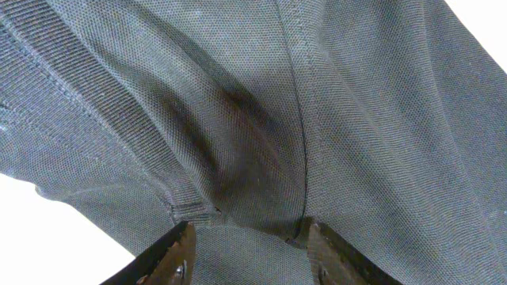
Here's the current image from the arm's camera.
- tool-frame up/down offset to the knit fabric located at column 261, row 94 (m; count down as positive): -0.044
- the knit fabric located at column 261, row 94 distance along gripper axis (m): 0.033
